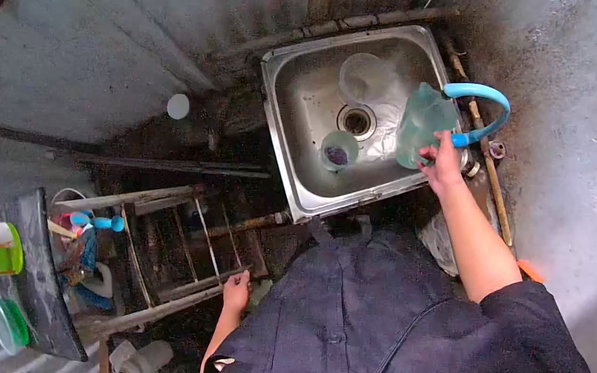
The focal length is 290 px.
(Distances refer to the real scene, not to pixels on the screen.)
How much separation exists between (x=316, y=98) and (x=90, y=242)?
2.219ft

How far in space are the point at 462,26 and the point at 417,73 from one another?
196 millimetres

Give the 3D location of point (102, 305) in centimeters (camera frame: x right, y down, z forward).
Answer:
(-46.6, 28.5, 52.4)

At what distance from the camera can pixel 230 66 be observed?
0.850m

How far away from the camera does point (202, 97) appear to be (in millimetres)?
948

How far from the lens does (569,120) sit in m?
0.373

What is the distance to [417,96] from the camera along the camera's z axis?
0.556 m

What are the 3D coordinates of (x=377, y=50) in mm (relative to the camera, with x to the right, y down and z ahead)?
(204, -360, 689)

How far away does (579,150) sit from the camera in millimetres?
361

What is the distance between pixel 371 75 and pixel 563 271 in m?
0.730

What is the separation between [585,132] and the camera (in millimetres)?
334

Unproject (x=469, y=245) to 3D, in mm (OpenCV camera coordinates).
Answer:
(269, 100, 400)

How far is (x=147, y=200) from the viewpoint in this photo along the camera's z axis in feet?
2.245

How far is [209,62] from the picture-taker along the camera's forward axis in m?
0.829

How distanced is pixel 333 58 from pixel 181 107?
570mm

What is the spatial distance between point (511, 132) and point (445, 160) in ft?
1.013

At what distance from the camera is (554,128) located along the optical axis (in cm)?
42.3
